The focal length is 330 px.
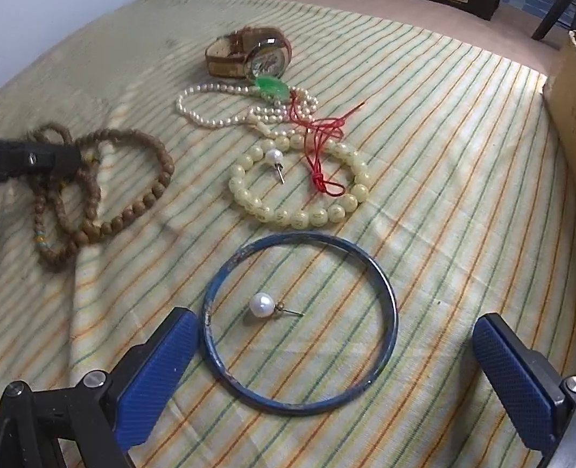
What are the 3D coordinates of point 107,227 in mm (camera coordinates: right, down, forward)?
(-89, -2, 145)

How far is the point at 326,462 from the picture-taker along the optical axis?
0.293 ft

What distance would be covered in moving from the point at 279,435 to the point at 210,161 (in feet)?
0.43

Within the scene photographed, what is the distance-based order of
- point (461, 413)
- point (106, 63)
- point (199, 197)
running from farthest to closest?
point (106, 63), point (199, 197), point (461, 413)

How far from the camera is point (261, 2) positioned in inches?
11.23

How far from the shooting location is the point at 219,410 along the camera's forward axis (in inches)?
4.01

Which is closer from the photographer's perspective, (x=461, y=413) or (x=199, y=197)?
(x=461, y=413)

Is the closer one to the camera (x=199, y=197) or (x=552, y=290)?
(x=552, y=290)

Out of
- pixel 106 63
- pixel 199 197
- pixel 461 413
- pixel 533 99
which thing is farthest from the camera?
pixel 106 63

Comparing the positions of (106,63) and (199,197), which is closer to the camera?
(199,197)

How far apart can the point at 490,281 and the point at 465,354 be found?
0.110ft

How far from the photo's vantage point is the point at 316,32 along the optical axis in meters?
0.24

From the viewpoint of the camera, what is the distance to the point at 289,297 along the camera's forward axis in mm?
122

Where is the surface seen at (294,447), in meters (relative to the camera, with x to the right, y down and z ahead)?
(0.000, 0.071, 0.093)

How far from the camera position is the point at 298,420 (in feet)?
0.32

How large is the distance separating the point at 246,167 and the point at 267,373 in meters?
0.10

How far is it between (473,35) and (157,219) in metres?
0.33

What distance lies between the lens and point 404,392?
9.9cm

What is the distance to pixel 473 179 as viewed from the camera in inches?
5.66

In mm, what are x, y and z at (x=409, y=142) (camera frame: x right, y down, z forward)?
(63, -48, 160)

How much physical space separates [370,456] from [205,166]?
147mm

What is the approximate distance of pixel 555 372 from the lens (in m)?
0.06

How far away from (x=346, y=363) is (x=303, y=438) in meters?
0.03
